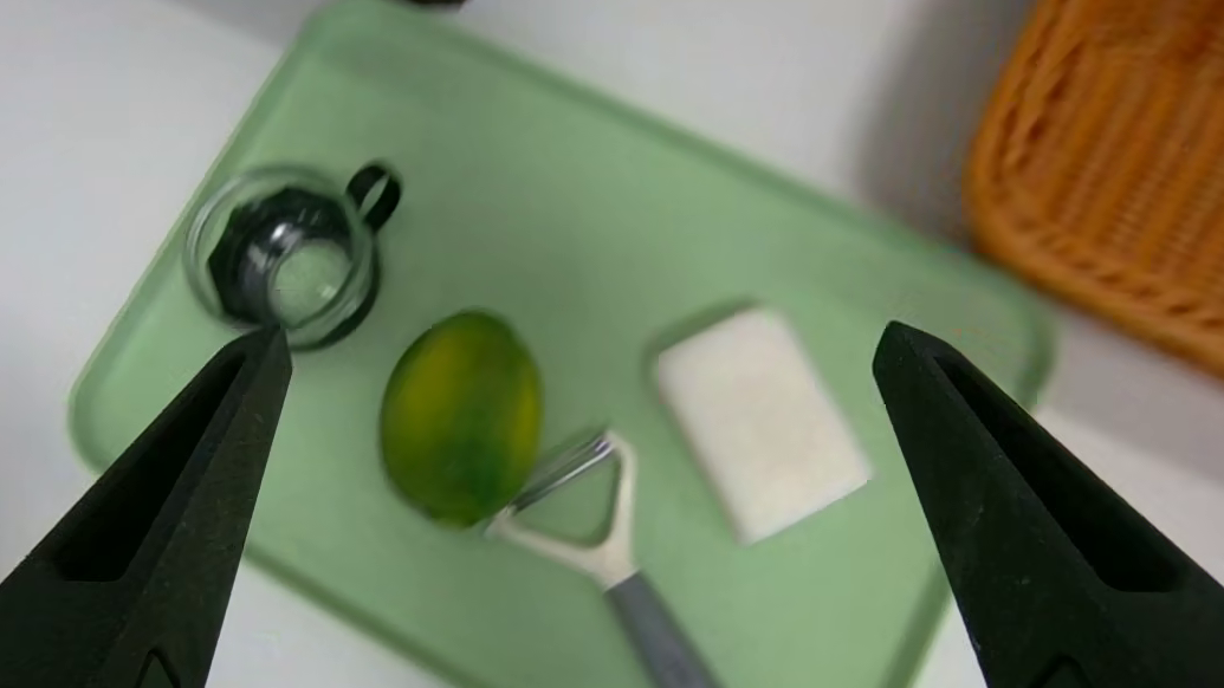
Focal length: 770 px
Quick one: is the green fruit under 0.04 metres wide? No
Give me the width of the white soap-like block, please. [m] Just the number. 0.059
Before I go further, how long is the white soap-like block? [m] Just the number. 0.084
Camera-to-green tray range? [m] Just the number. 0.360
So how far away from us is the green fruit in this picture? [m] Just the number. 0.286
